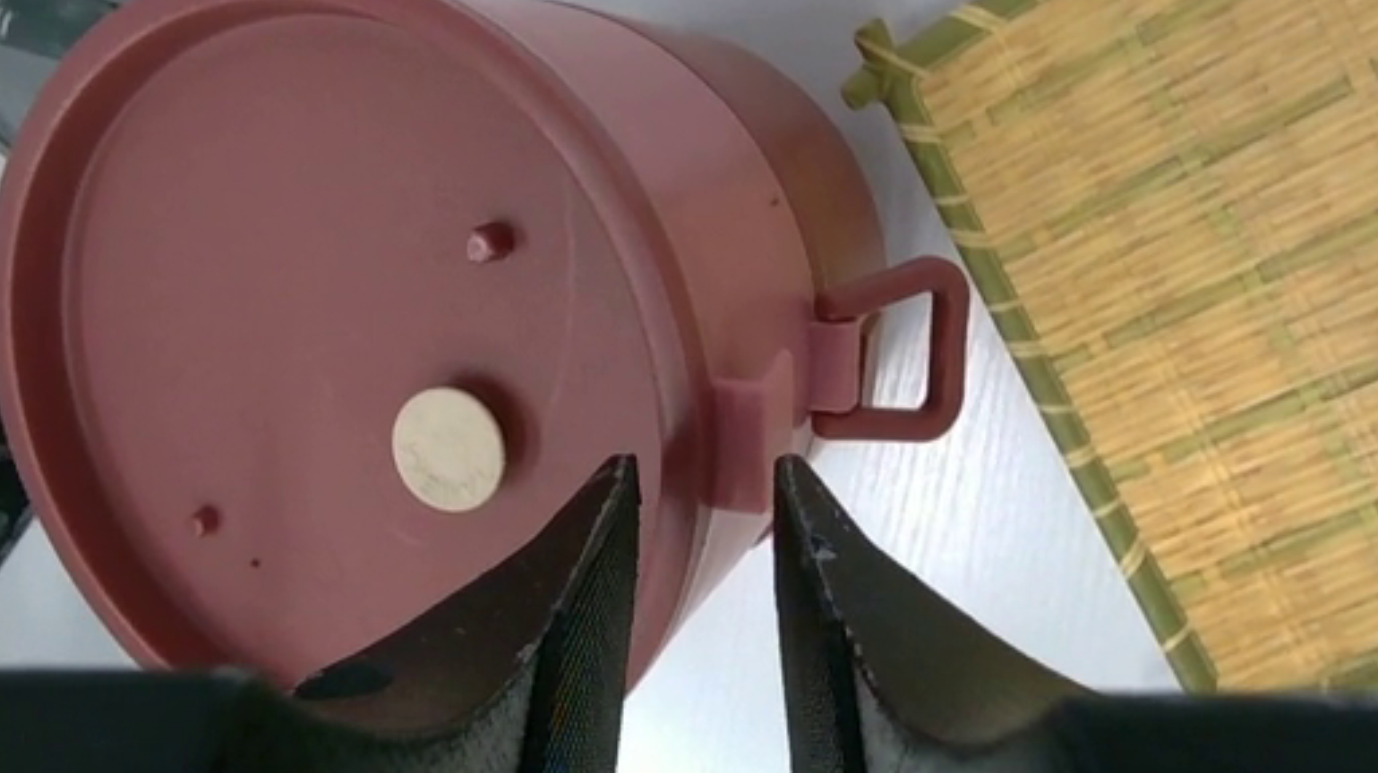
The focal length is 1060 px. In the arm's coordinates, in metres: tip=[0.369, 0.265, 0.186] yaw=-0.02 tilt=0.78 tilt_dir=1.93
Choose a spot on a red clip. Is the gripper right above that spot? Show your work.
Red clip: at (745, 441)
Spot straight below the gripper: (705, 460)
Gap right in the picture ≈ 0.005 m
Gap up in the picture ≈ 0.002 m
Picture right, in the arm's axes = (cos(yaw), sin(yaw)) = (cos(-0.02), sin(-0.02)) = (1.000, -0.020)
Picture up, in the arm's axes = (-sin(yaw), cos(yaw)) = (0.020, 1.000)
Move = gap right × picture right + gap up × picture up = 0.005 × (1.000, -0.020) + 0.002 × (0.020, 1.000) = (0.005, 0.002) m
New position = tip + move = (0.369, 0.265) + (0.005, 0.002) = (0.374, 0.267) m
Distance to move = √(0.005² + 0.002²) = 0.005 m
Lined up (within 0.02 m)? 0.005 < 0.02, so yes
